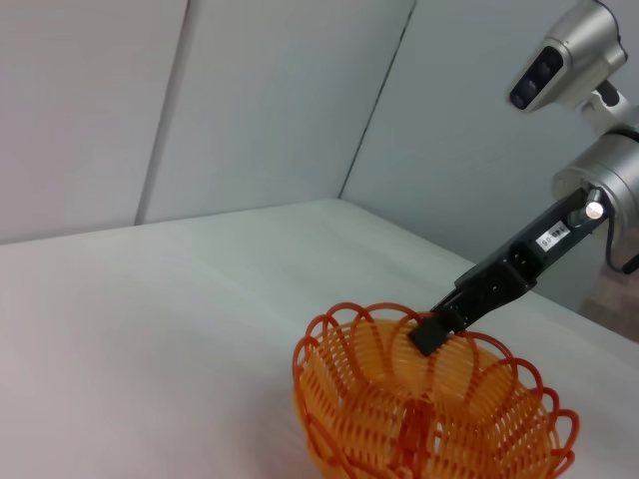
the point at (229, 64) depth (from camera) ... 53.9 cm
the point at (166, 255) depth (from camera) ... 50.1 cm
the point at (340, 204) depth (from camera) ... 85.7 cm
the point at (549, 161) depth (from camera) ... 75.4 cm
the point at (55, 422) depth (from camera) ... 29.0 cm
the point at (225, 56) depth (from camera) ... 53.0 cm
